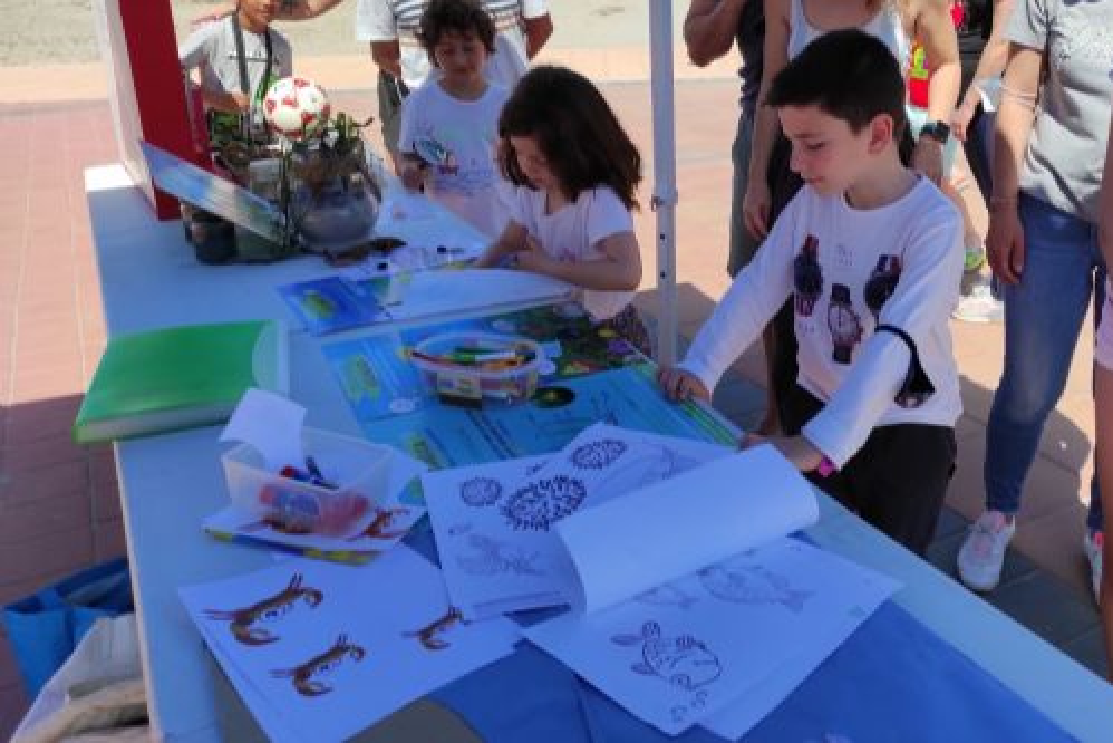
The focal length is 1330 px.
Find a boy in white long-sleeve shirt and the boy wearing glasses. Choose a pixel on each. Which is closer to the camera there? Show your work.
Boy in white long-sleeve shirt: at (853, 295), depth ≈ 228.1 cm
Boy wearing glasses: at (743, 3), depth ≈ 315.8 cm
Depths: 228.1 < 315.8
Answer: boy in white long-sleeve shirt
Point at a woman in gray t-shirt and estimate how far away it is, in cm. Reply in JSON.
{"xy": [1071, 132], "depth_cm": 271.7}
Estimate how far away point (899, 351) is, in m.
2.075
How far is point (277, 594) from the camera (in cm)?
172.8
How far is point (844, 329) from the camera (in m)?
2.302
